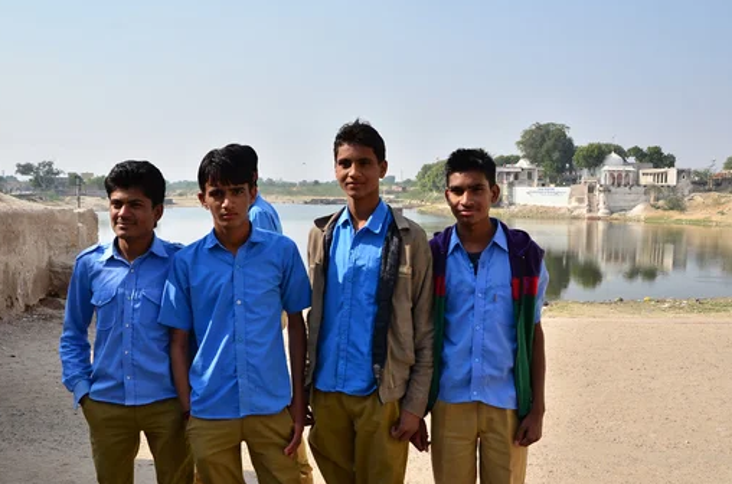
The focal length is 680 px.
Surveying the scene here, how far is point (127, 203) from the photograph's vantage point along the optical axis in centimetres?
264

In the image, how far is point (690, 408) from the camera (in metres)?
5.39

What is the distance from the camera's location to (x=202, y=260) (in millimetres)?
2524

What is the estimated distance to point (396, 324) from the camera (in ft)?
8.15

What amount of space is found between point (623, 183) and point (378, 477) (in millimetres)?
64196

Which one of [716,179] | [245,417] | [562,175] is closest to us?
[245,417]

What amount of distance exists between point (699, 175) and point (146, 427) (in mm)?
76503

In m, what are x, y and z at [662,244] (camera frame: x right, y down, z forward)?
(14.77, 0.11, 33.76)

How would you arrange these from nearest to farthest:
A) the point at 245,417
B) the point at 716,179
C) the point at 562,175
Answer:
the point at 245,417 → the point at 716,179 → the point at 562,175

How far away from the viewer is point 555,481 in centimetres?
406

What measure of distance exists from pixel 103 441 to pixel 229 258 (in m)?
0.87

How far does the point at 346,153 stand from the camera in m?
2.61

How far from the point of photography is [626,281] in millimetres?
21730

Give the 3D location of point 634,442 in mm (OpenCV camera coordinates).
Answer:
(1861, 1392, 4658)

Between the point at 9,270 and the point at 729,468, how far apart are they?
7029 mm

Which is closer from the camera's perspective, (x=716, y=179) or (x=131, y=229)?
(x=131, y=229)

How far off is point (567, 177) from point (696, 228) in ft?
110

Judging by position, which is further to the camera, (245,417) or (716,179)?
(716,179)

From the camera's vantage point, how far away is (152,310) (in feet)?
8.48

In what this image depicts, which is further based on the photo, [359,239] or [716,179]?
[716,179]

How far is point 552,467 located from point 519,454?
182 cm

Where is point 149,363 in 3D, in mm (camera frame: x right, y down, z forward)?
(-814, 457, 2559)

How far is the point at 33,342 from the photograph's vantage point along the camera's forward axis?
22.5 feet
